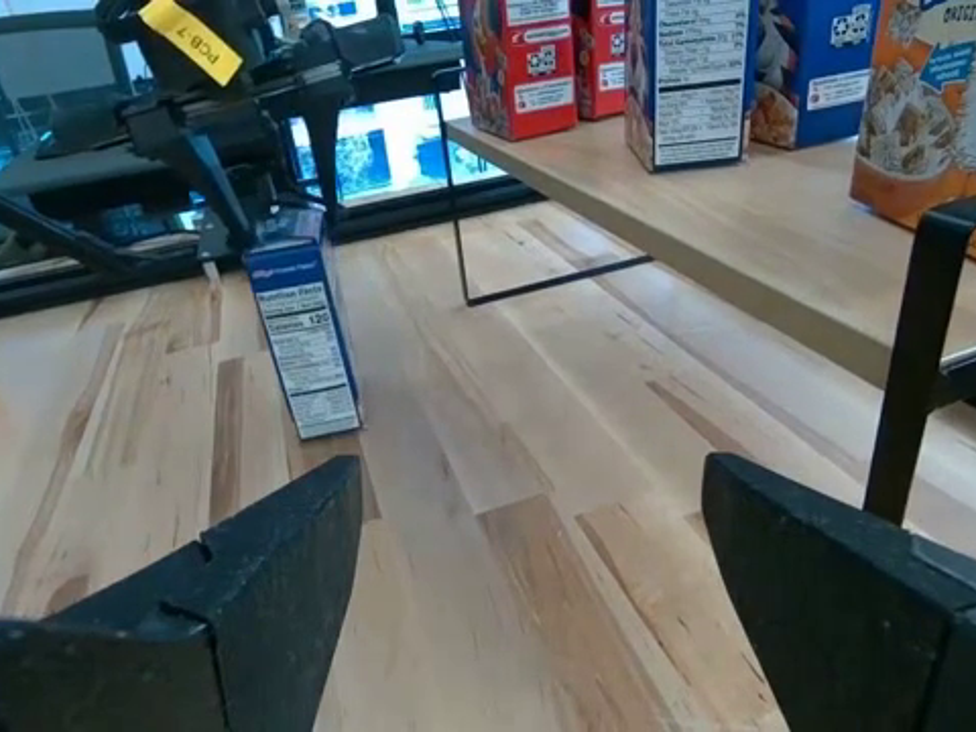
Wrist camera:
Input: How far left or right of the fingertips is the blue cereal box at (690, 100)? Use a full sentence.
Output: Measured sideways from the fingers, the position of the blue cereal box at (690, 100) is 7.5 cm to the right.
Input: How far away from the fingertips is the red cardboard mini cereal box at (517, 29)? Use a full sentence.
Output: The red cardboard mini cereal box at (517, 29) is located 31.8 cm from the end effector's fingertips.
Input: How far is the blue cereal box at (690, 100) displaced vertically from the end effector's aim, in the end effector frame? Use a full sentence.
Output: Relative to where the jaws point in the wrist view, the blue cereal box at (690, 100) is 6.3 cm up.
Input: The blue cereal box at (690, 100): still ahead of the fingertips after they advance 33 cm in the direction they face?
Output: no
